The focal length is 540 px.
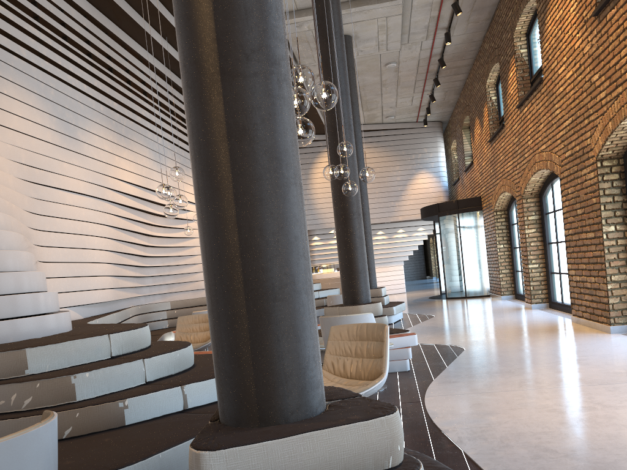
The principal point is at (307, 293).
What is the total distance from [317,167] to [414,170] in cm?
352

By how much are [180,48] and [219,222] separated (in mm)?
600

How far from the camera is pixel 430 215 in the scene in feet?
51.9

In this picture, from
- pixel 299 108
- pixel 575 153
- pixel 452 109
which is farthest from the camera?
pixel 452 109

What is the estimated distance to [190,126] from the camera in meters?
1.77

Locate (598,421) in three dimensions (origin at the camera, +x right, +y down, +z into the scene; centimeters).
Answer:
(193, 85, 357)

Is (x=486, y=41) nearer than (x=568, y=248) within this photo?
No

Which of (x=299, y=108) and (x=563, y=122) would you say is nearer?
(x=299, y=108)

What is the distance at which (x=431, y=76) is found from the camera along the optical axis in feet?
48.2

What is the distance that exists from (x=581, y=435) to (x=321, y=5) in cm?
597

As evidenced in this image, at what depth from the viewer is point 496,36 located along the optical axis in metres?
11.3

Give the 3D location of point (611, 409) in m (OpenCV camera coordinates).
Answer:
(2.14, 0.82, 3.80)

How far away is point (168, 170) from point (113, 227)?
8.01ft

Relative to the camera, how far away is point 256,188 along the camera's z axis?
5.57ft

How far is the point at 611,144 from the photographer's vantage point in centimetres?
654

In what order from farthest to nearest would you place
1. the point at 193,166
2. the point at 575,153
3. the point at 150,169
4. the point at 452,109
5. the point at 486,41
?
the point at 452,109 > the point at 486,41 > the point at 150,169 > the point at 575,153 > the point at 193,166

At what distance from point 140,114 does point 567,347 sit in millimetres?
7456

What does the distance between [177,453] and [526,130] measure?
9.20m

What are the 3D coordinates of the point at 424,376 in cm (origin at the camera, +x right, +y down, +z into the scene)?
(121, 86, 559)

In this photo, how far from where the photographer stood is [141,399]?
3.32 m

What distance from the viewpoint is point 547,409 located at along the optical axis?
13.0 ft

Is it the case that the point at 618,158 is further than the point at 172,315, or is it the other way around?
the point at 172,315

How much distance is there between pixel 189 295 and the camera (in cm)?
1122
